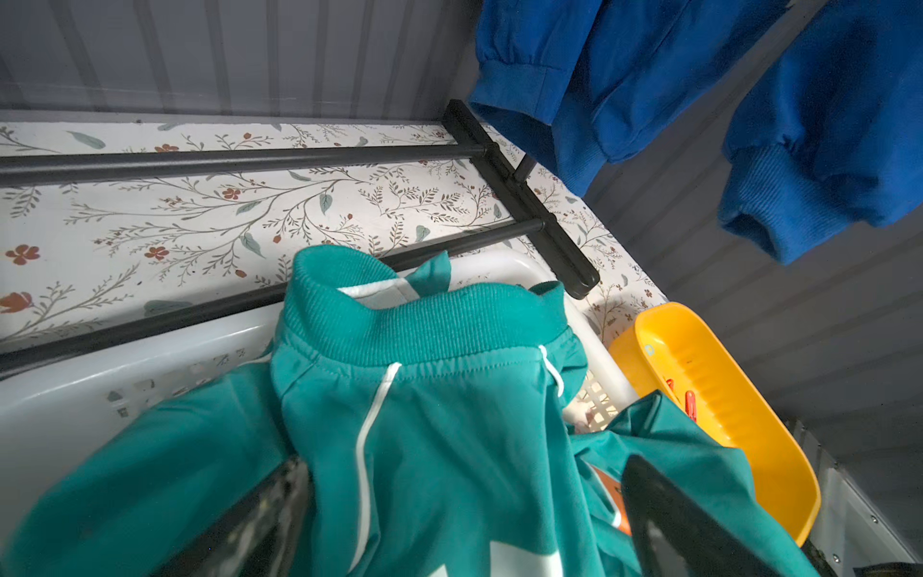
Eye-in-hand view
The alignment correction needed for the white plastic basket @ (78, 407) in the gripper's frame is 0.169 m to the left and 0.020 m down.
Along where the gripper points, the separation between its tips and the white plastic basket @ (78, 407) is 0.043 m.
